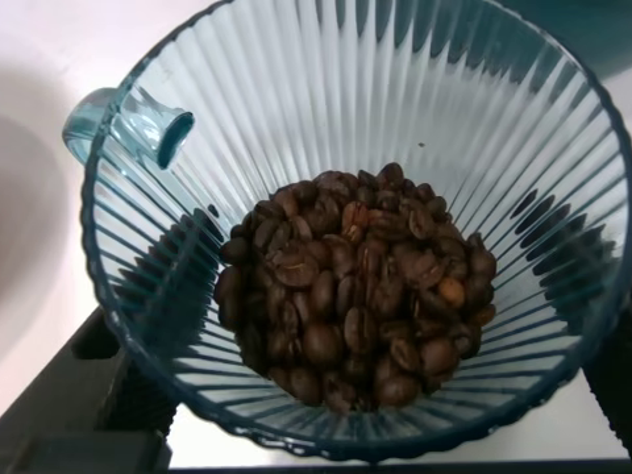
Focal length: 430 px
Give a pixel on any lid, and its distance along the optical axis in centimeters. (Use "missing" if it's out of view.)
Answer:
missing
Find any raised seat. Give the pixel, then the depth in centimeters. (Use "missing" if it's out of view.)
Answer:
missing
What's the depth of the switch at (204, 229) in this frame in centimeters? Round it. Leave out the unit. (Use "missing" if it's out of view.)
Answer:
missing
